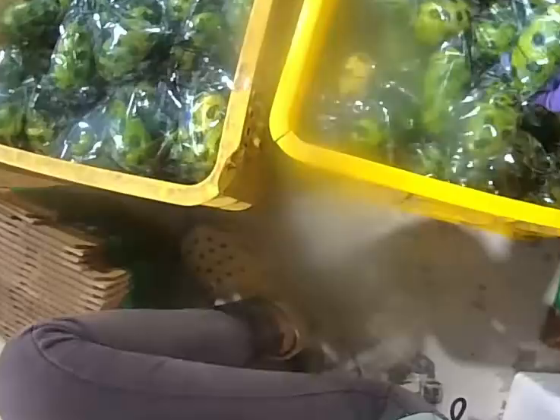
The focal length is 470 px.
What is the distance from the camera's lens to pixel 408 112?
48.6 centimetres

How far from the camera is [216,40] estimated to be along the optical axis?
50.8 cm

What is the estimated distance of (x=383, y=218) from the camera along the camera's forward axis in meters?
0.702

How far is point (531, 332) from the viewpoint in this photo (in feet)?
2.165

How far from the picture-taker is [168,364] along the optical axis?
38.5cm

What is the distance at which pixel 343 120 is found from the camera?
1.481 feet

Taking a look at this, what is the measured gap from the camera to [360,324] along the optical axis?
707 millimetres
